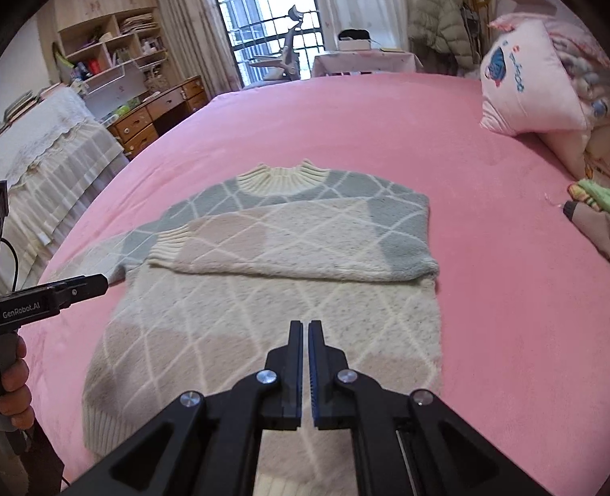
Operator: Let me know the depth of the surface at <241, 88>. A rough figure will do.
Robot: 198 centimeters.
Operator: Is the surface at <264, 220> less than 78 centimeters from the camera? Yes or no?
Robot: Yes.
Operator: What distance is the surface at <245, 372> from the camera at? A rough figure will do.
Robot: 21 centimeters.
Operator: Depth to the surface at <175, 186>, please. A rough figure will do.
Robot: 51 centimeters.
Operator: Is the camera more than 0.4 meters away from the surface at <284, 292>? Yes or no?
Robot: No.
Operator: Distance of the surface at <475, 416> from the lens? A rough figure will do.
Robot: 14 centimeters.
